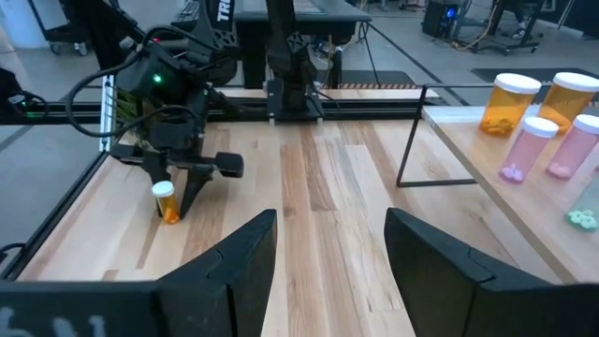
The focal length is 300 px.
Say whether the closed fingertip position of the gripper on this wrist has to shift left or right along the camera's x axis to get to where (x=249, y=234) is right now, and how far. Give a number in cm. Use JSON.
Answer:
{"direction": "left", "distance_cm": 2.5}

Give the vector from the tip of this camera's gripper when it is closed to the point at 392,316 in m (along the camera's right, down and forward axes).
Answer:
(0.088, 0.145, 0.228)

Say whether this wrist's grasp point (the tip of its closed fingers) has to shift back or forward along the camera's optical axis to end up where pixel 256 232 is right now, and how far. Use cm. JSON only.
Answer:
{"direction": "back", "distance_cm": 2.5}

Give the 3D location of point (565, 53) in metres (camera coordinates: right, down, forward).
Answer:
(3.538, -1.576, 4.070)

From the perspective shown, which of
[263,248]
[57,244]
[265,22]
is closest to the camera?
[263,248]

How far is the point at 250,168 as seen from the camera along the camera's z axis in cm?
54.8

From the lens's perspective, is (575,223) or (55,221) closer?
(575,223)

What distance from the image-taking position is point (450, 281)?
0.216ft

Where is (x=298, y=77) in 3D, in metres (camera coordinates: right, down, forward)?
(-0.012, -0.192, 0.626)

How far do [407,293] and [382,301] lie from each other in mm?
296

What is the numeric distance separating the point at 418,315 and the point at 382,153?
0.539 metres

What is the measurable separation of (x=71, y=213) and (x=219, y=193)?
0.698 feet

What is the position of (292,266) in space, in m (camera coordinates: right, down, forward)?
(-0.015, 0.122, 0.386)

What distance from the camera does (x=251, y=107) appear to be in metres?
0.716

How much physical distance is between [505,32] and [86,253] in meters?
5.369

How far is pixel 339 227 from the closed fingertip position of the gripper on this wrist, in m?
0.340

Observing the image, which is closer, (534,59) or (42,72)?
(42,72)

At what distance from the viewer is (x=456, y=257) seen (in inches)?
2.69

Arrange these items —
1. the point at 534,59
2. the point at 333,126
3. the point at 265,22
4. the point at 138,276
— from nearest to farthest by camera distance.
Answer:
the point at 138,276 → the point at 333,126 → the point at 265,22 → the point at 534,59

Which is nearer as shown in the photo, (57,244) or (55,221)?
(57,244)

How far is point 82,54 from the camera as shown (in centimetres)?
342.3

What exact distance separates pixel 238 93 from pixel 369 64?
3157 millimetres

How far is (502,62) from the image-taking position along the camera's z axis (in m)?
3.724

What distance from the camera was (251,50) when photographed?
96.9cm

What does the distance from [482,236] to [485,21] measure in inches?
198.74

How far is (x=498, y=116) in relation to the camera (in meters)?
0.364

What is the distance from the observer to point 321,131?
25.99 inches
